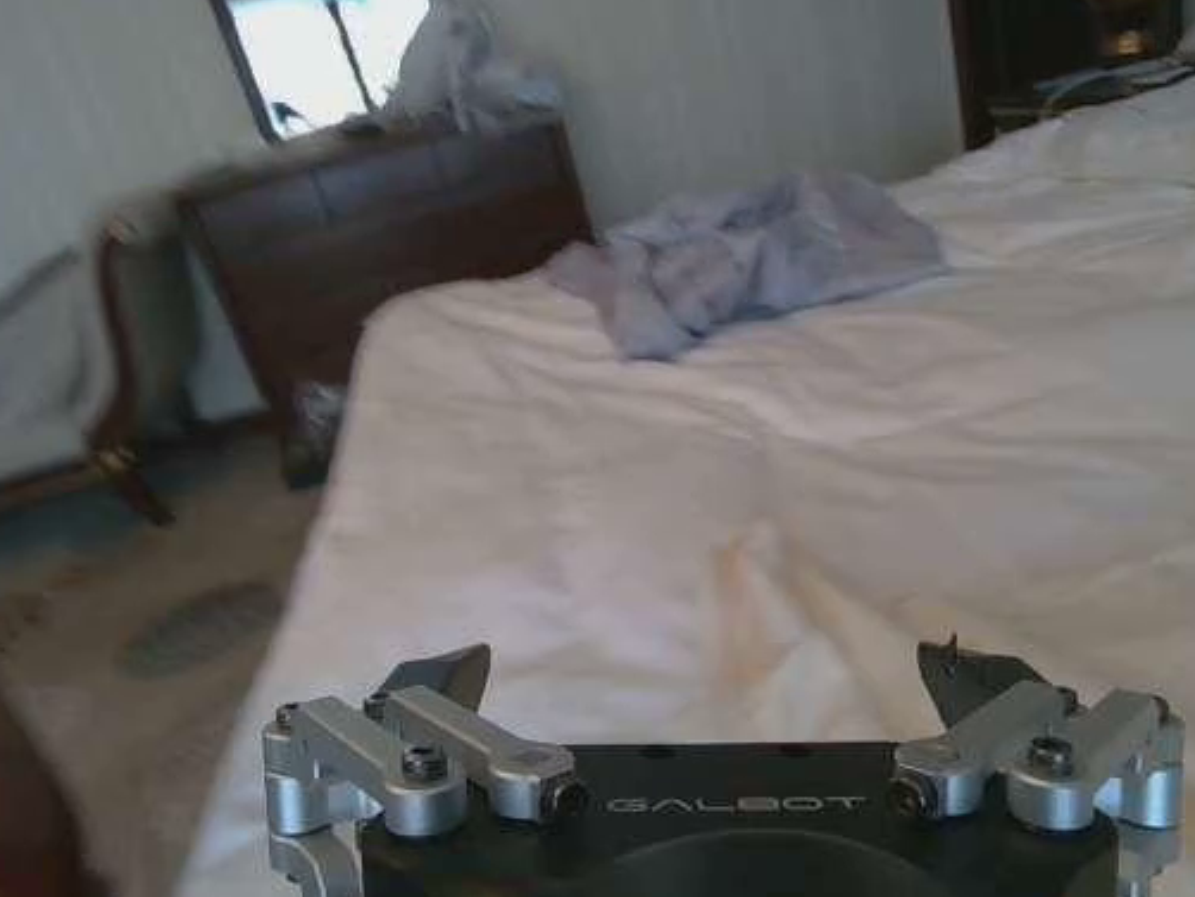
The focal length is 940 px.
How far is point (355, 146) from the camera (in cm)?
274.2
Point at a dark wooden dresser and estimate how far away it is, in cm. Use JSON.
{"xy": [343, 222], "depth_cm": 279.5}
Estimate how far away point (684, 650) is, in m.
0.503
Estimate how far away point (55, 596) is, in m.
2.424
